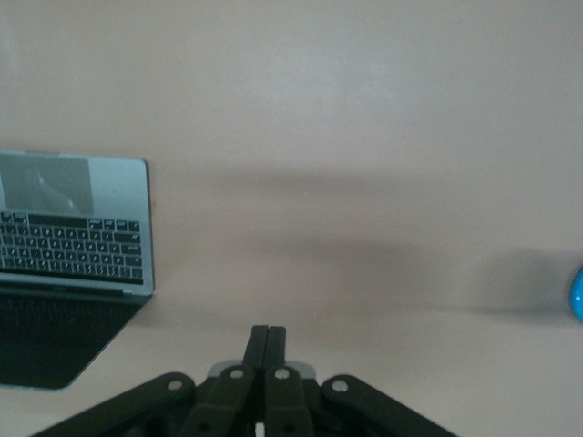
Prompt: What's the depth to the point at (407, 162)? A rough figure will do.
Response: 0.48 m.

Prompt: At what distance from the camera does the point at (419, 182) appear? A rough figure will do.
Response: I'd estimate 0.48 m.

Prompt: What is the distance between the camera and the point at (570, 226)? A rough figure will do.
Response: It's roughly 0.49 m from the lens.

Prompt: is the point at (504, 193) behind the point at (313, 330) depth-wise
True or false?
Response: False

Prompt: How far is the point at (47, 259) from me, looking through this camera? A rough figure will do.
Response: I'd estimate 0.54 m.

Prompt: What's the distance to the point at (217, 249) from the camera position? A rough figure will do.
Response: The point at (217, 249) sits about 0.53 m away.

